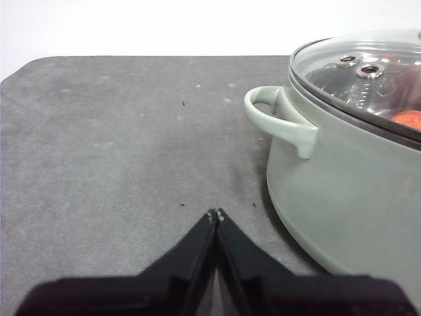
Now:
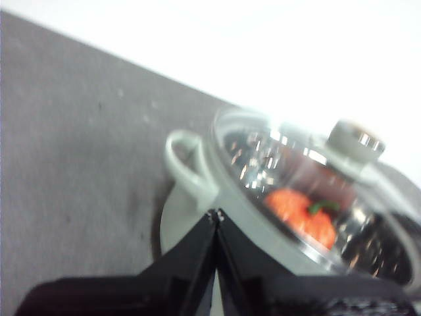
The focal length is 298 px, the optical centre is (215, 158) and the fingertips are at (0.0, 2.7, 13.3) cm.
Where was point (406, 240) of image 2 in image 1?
out of view
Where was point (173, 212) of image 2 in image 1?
[277, 172]
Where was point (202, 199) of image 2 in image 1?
[302, 140]
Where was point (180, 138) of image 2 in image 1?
[258, 91]
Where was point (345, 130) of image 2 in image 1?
out of view
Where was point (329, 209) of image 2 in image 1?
out of view
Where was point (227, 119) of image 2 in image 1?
[304, 54]
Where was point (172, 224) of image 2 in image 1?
[279, 183]
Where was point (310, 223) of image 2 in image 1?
out of view
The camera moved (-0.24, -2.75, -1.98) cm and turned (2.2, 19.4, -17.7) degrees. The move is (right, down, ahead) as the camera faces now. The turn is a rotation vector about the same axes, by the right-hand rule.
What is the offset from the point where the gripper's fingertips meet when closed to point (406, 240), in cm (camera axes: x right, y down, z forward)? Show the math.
In image 1: out of view, so can't triangulate
Estimated depth: about 29.7 cm
Right of the camera: about 18.9 cm
Down from the camera: about 8.1 cm
From the fingertips = (right, down, depth) - fingertips = (18.9, 8.1, 29.7) - (0.0, 2.7, 13.3) = (18.9, 5.4, 16.4) cm
Between the fingers? no
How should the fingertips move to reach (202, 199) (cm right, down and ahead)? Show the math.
In image 1: (302, 140)
Lens distortion: small
Without the rotation = (302, 140) rotated by (-2.2, -19.4, 17.7) degrees = (200, 163)
Parallax in y = 163 - 199 = -36 px
Pixels from centre = 163 - 158 = 5 px
Depth = (focal length * move down - pixels from centre * move ahead) / parallax = (298 * (-2.75) - 5 * (-1.98)) / (-36) = (-819.5 - (-9.9)) / (-36) = -809.6 / (-36) = 22.5 cm
Right of the camera = (x - centre x) * depth / focal length = (202 - 215) * 22.5 / 298 = -1.0 cm
Down from the camera = (y - centre y) * depth / focal length = (199 - 158) * 22.5 / 298 = 3.1 cm
From the fingertips = (right, down, depth) - fingertips = (-1.0, 3.1, 22.5) - (0.0, 2.7, 13.3) = (-1.0, 0.4, 9.2) cm
Between the fingers? no
